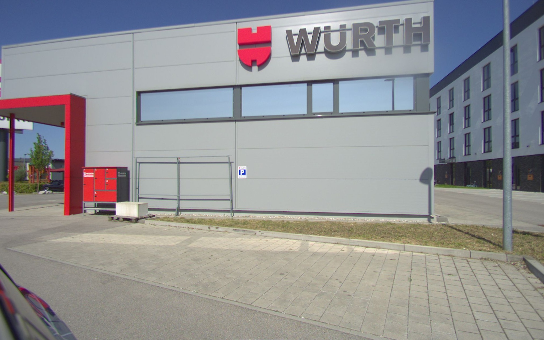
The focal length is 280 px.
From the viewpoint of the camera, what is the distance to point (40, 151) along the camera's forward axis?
92.5 feet

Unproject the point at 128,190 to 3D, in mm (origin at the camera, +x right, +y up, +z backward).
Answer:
(-5147, -783, -10442)

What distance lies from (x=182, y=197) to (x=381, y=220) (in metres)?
6.70

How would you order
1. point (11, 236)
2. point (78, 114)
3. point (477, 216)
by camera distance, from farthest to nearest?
1. point (78, 114)
2. point (477, 216)
3. point (11, 236)

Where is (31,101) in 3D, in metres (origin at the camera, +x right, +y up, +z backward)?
(-8.79, 2.43, -10.54)

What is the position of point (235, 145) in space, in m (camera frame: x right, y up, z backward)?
(-1.10, 0.79, -9.70)

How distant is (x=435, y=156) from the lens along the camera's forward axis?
856cm

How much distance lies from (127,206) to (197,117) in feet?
12.1

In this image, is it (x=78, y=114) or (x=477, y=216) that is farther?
(x=78, y=114)

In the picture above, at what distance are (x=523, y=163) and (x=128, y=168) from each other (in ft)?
97.2

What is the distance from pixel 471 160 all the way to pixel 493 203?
21.4 m

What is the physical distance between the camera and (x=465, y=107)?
111ft

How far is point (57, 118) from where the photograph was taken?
12.9m

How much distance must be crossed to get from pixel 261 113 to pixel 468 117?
33.2 meters

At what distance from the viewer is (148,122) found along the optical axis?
10.4 meters

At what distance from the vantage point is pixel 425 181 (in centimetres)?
854

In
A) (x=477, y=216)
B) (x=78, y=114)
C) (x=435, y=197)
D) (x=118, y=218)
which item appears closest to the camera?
(x=435, y=197)

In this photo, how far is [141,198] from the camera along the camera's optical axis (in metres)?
10.4

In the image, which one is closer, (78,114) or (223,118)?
(223,118)

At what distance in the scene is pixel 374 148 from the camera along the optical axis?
8803 mm

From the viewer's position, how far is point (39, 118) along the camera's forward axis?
12.9 metres

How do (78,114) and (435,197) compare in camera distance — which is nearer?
(435,197)

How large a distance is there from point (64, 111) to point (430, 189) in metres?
12.7
